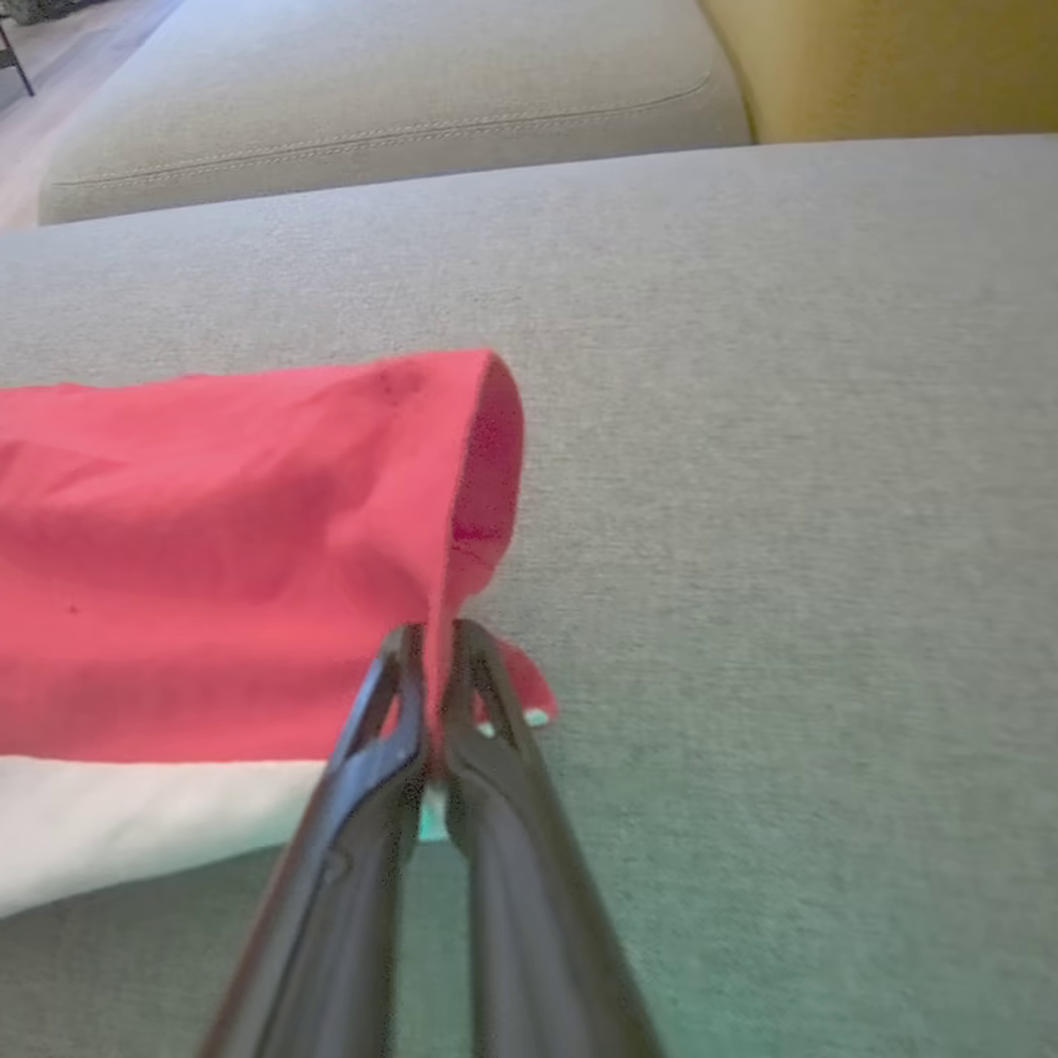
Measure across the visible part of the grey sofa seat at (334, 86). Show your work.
Actual size ≈ 50.8 cm
Opposite edges: (76, 116), (715, 42)
Size in pixels = √((715 - 76)² + (116 - 42)²) = 643 px
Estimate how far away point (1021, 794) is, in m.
0.139
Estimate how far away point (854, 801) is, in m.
0.144
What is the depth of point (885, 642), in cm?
16.1
